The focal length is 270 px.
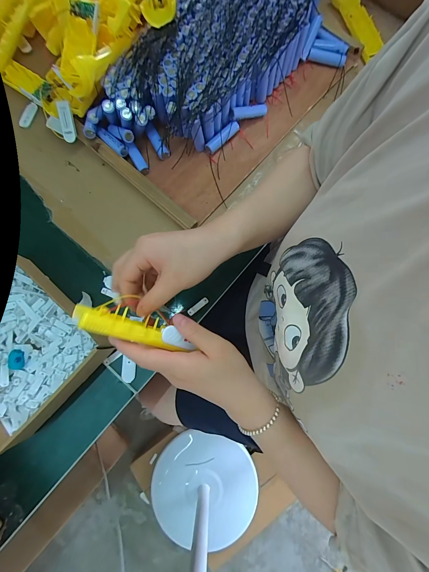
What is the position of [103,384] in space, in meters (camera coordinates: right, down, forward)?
(-0.164, 0.145, 0.395)

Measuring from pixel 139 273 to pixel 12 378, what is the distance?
272mm

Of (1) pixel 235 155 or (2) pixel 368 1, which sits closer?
(1) pixel 235 155

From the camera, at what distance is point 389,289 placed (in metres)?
0.178

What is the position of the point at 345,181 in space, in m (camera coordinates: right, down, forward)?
(0.112, -0.090, 0.229)

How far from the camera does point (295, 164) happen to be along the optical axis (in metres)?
0.347

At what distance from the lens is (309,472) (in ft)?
0.963

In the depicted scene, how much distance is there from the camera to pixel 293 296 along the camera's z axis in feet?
0.880

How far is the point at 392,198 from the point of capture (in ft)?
0.603

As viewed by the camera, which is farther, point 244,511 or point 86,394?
point 244,511

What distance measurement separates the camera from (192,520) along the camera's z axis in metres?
0.874

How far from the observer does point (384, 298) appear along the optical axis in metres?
0.180

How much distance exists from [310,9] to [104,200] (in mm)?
472

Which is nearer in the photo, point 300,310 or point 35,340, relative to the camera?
point 300,310

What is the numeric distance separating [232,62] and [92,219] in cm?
33.2

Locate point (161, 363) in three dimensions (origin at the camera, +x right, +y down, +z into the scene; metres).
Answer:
(-0.052, 0.075, 0.259)

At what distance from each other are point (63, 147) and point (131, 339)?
0.389m

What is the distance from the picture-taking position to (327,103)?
484 millimetres

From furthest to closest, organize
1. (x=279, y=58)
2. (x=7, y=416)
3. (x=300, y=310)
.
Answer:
(x=279, y=58) > (x=7, y=416) > (x=300, y=310)

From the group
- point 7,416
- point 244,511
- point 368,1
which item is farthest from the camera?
point 244,511

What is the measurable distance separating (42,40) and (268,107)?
432 millimetres

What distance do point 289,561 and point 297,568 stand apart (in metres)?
0.042

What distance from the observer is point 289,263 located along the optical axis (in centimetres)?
27.8
